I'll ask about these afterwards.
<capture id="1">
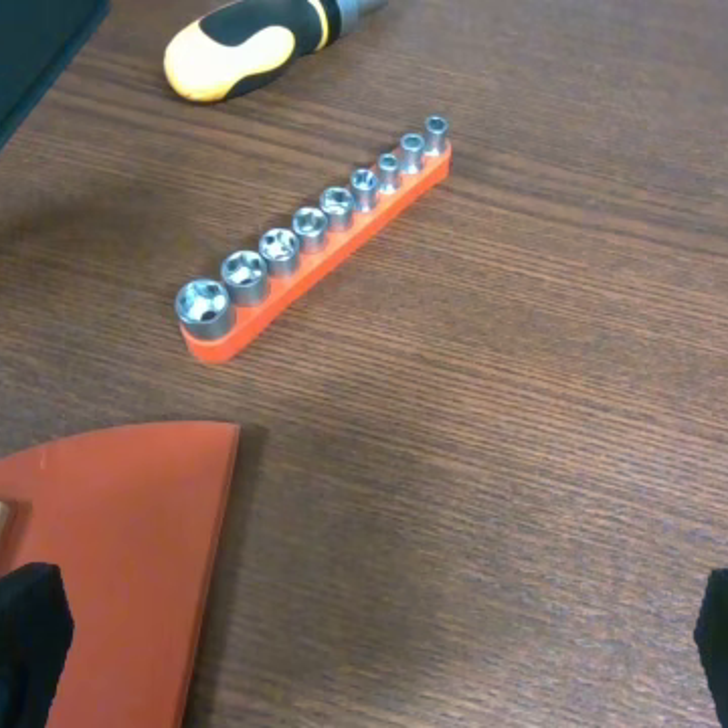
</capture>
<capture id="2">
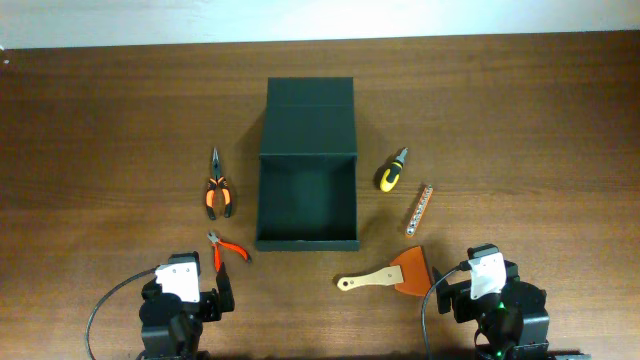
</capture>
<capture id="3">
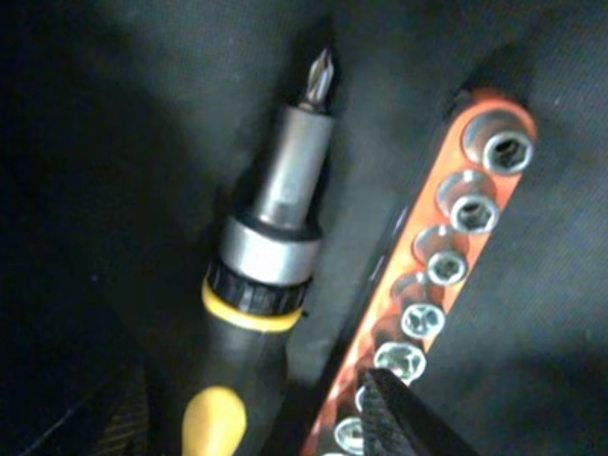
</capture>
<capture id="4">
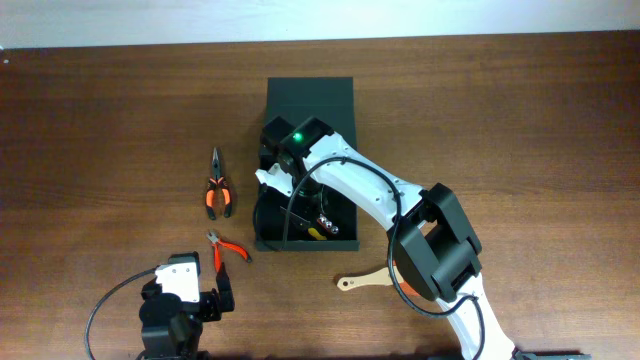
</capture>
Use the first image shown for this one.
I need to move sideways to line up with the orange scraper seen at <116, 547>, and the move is 2.8 in to the left.
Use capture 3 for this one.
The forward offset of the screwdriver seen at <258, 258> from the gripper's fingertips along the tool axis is 0.8 in.
